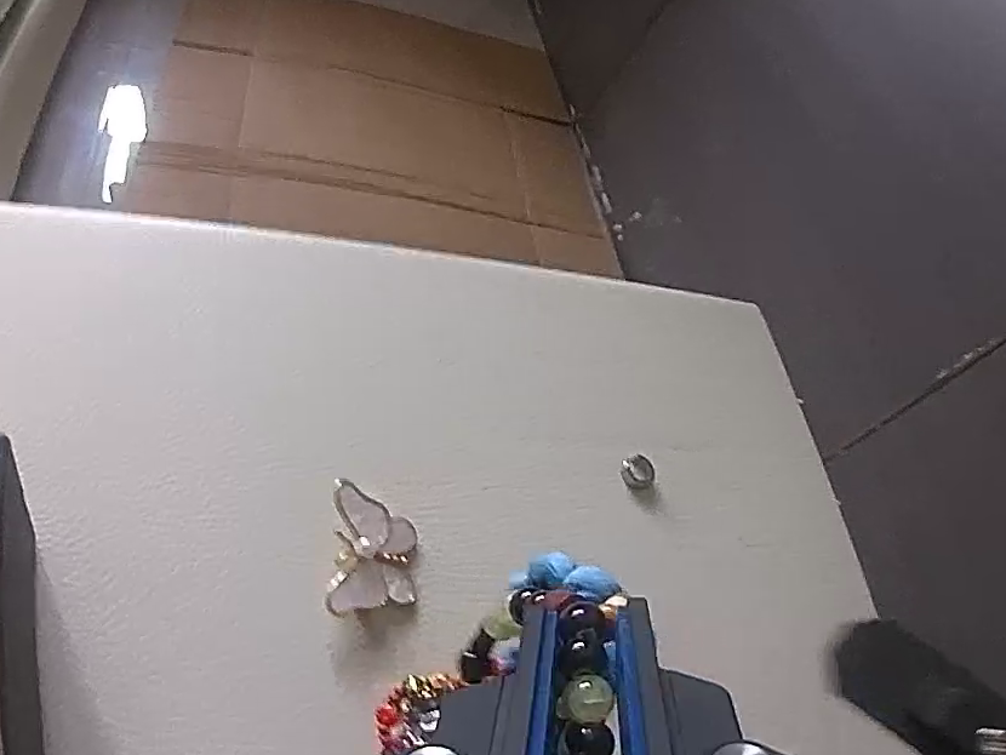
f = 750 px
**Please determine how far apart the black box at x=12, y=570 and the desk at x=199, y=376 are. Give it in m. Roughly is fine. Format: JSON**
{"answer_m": 0.10}

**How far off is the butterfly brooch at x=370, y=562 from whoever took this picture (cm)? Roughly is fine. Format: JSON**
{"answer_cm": 22}

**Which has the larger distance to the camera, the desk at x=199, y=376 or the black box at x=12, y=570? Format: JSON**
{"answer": "desk"}

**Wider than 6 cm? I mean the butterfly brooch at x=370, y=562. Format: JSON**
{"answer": false}

